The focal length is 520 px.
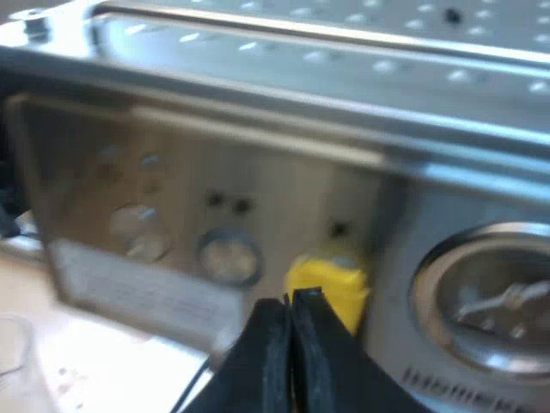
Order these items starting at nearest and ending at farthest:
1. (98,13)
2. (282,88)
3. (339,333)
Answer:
(339,333)
(282,88)
(98,13)

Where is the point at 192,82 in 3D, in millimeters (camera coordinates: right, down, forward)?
(-22, -33, 128)

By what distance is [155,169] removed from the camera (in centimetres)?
13.7

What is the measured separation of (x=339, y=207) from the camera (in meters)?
0.125

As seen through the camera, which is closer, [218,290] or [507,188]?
[507,188]

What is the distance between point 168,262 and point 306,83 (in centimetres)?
6.7

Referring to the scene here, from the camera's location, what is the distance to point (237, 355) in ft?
0.297

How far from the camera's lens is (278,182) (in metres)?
0.127

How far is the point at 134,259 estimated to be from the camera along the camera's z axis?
160 mm

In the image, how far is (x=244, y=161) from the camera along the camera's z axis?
127mm

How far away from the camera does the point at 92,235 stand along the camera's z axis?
0.161 m

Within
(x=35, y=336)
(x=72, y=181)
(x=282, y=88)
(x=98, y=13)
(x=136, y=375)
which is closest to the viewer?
(x=282, y=88)

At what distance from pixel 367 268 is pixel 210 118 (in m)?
0.054

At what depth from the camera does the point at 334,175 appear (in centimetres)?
12.1

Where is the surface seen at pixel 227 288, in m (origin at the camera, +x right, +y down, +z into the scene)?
(-0.016, 0.021, 0.154)

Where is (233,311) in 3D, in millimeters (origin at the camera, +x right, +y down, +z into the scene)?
(-15, 29, 159)

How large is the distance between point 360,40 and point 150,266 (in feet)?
0.308

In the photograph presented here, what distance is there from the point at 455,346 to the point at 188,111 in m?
0.089

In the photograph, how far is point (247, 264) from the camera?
5.74 inches

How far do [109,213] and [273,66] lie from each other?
0.063m

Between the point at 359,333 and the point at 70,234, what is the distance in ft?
0.304

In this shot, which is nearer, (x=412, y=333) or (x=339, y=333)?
(x=339, y=333)

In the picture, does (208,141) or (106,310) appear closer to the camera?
(208,141)
